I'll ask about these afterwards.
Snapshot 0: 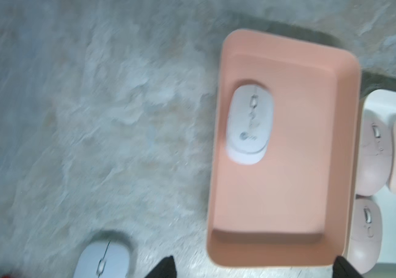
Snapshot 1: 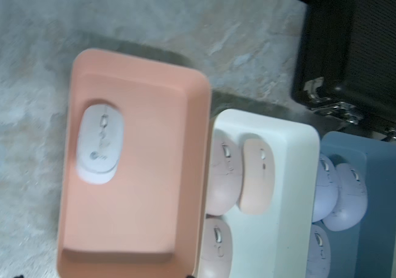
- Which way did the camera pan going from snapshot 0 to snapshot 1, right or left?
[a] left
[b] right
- b
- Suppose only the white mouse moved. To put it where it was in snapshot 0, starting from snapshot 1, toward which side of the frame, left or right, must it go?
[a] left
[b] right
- b
